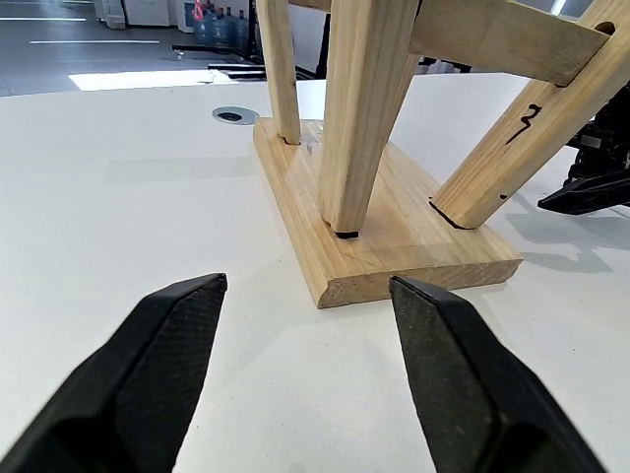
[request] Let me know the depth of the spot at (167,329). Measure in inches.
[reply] Around 2.5in
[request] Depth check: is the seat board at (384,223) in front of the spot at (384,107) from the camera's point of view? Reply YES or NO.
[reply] NO
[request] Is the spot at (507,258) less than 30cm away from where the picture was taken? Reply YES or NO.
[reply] YES
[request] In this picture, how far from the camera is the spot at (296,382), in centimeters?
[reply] Around 13.8cm
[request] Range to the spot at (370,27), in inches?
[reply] Around 4.2in
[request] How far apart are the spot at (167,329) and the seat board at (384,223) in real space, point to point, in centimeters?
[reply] Around 16.4cm
